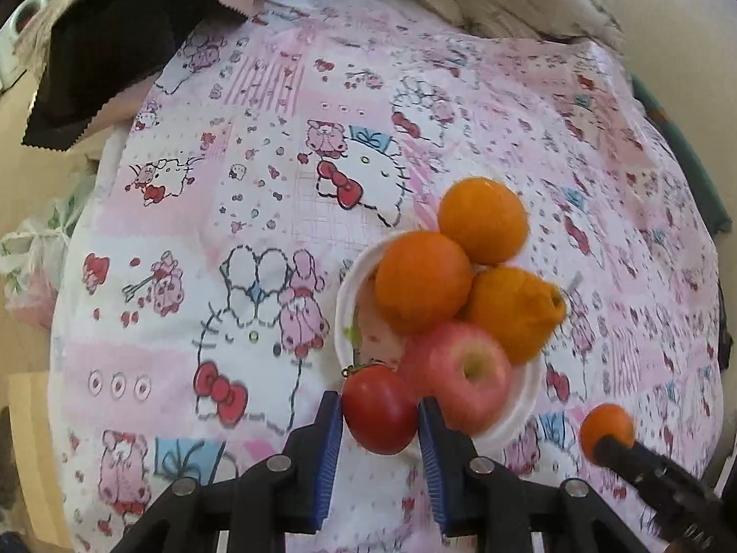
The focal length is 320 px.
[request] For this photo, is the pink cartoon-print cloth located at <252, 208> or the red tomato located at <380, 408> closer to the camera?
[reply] Of the red tomato located at <380, 408> and the pink cartoon-print cloth located at <252, 208>, the one nearer the lens is the red tomato.
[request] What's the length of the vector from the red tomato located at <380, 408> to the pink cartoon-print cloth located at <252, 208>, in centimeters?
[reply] Measured point to point, the red tomato located at <380, 408> and the pink cartoon-print cloth located at <252, 208> are 20 centimeters apart.
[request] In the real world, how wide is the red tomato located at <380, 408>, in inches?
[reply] A gripper closing on the red tomato located at <380, 408> needs an opening of about 1 inch.
